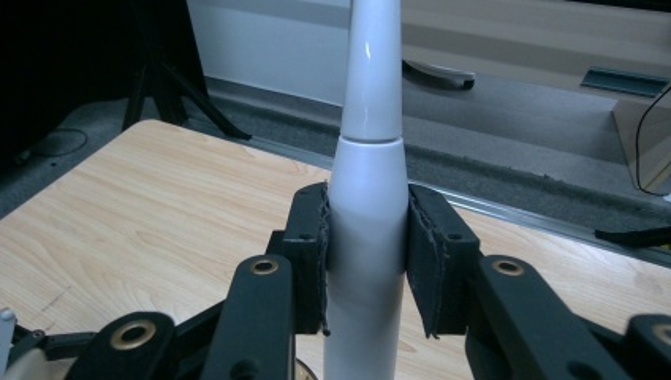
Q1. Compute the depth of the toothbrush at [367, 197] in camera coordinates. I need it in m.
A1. 0.087m

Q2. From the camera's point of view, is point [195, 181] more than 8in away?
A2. yes

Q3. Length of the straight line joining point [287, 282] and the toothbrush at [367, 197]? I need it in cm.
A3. 3.2cm

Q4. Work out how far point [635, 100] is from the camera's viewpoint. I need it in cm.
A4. 109.9cm

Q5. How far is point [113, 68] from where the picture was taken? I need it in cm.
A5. 140.2cm

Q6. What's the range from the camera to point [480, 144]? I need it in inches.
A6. 55.4in

